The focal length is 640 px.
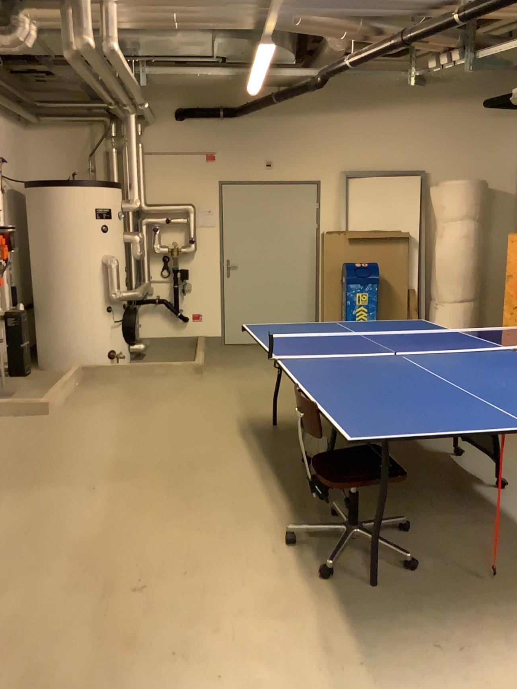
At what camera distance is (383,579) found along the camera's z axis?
2.80m

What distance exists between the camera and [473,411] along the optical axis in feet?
8.83

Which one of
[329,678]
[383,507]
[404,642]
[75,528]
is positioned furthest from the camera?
[383,507]

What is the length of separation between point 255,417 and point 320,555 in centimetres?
202

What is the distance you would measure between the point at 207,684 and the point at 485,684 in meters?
0.94

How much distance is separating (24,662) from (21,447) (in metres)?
2.27

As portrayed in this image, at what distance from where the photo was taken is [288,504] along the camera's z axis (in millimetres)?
3533

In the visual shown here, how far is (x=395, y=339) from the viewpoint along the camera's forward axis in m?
3.83

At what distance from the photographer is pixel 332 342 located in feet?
12.3

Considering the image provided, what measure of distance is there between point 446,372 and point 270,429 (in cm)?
170

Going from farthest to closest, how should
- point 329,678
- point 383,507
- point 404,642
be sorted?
1. point 383,507
2. point 404,642
3. point 329,678

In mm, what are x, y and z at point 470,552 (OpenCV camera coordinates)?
(995, 974, 3005)

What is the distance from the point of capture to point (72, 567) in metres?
2.89

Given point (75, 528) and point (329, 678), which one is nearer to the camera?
point (329, 678)

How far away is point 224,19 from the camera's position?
457 centimetres

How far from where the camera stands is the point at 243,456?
4201 millimetres

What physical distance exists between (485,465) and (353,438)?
181 cm

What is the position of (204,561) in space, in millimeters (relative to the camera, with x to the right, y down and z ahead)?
(-249, 997, 2957)

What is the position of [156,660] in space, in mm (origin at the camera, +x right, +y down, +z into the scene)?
(-364, 1125, 2298)

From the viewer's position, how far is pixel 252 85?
4.91 meters

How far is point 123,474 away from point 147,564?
1.07 meters

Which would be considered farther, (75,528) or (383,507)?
(383,507)
